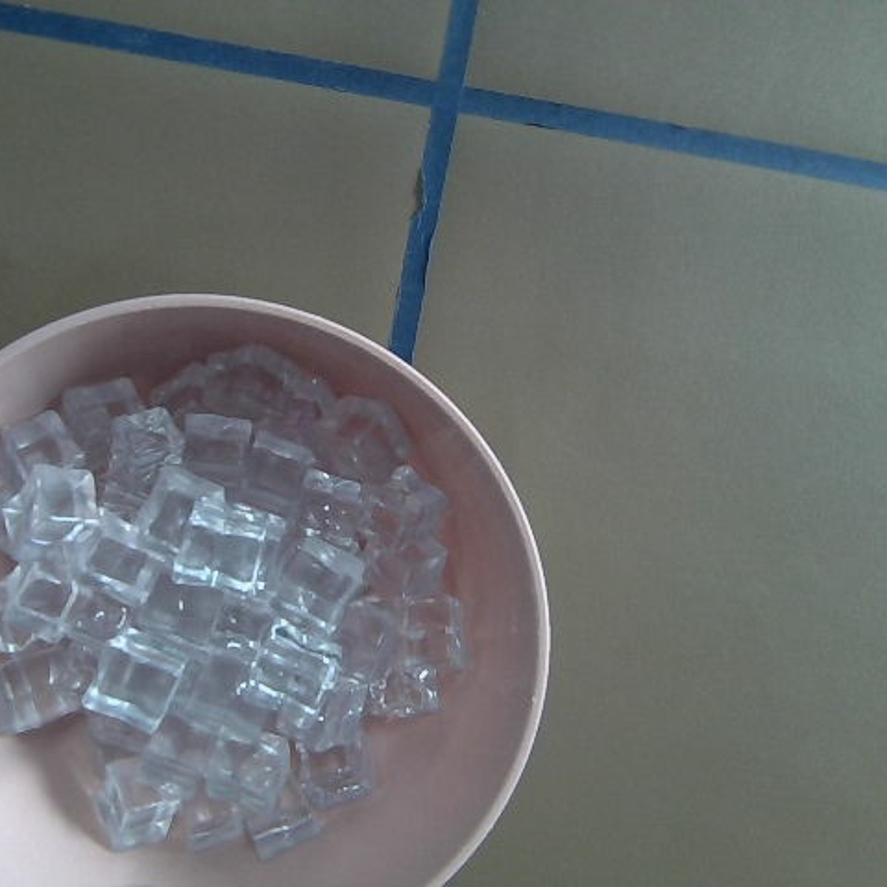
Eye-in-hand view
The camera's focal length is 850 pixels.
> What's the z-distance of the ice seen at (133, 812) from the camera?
296mm
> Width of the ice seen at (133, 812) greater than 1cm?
yes
